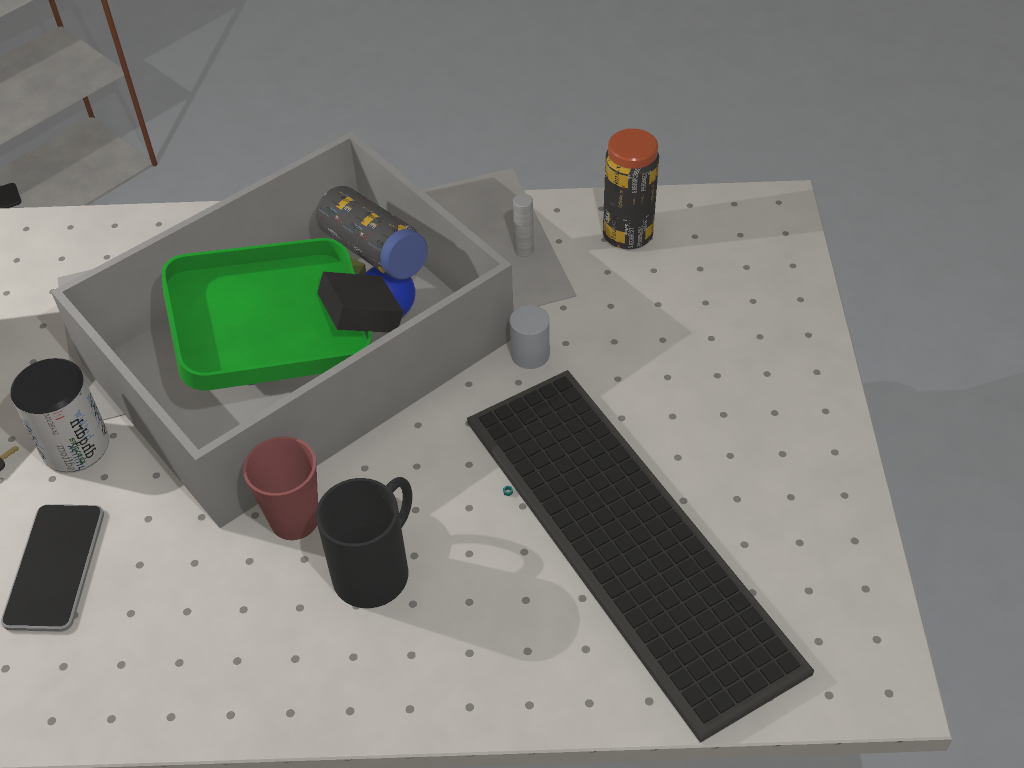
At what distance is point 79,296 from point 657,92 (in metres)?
1.87

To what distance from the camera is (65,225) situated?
65.14 inches

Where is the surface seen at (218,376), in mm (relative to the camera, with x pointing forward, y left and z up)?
(1339, 301, 8)

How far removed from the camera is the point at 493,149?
2.90m

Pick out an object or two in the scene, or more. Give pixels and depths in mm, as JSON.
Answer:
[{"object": "jar", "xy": [630, 188], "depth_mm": 1517}, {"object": "can", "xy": [60, 414], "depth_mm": 1331}]

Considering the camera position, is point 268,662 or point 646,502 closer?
point 268,662

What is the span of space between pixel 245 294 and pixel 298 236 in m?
0.20

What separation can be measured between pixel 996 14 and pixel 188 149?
1957 millimetres

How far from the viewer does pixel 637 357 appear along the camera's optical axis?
149.0cm

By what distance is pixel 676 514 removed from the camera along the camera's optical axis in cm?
133.2

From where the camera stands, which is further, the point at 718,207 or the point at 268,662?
the point at 718,207

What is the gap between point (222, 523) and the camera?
1352 millimetres

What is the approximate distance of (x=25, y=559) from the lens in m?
1.33

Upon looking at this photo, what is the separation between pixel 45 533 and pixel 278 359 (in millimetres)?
298

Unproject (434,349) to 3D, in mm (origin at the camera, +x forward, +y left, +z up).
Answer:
(1418, 84, 38)

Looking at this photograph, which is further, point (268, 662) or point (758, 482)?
point (758, 482)

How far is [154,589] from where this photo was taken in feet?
4.30

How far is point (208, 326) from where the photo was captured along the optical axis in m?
1.40
